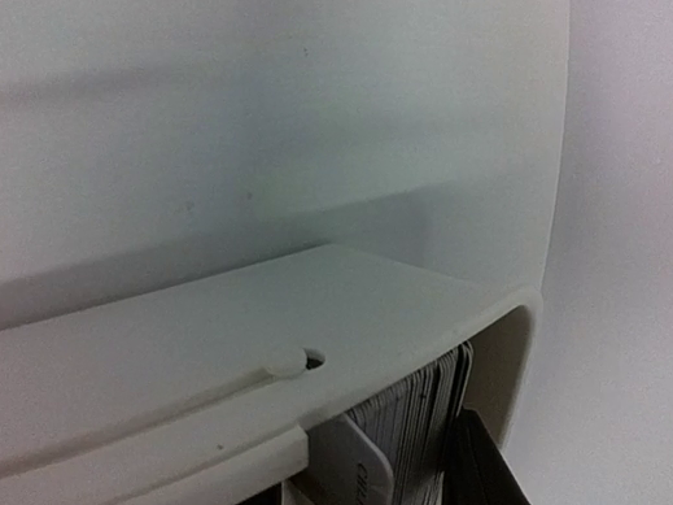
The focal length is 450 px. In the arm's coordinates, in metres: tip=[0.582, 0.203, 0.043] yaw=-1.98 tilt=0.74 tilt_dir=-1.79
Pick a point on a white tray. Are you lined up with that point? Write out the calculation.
White tray: pixel (204, 358)
Spot straight below the gripper: (251, 364)
Gap right in the picture: about -0.026 m
Gap up in the picture: about 0.035 m
Picture right, in the arm's axes = (cos(yaw), sin(yaw)) = (cos(-1.98), sin(-1.98)) = (-0.398, -0.917)
Picture up, in the arm's axes = (-sin(yaw), cos(yaw)) = (0.917, -0.398)
Move = gap right * picture right + gap up * picture up = -0.026 * (-0.398, -0.917) + 0.035 * (0.917, -0.398) = (0.042, 0.010) m
Target = tip + move = (0.582, 0.203) + (0.042, 0.010) = (0.624, 0.213) m
Distance to move = sqrt(0.042^2 + 0.010^2) = 0.043 m
Lined up (within 0.02 m)? 0.043 >= 0.02, so no
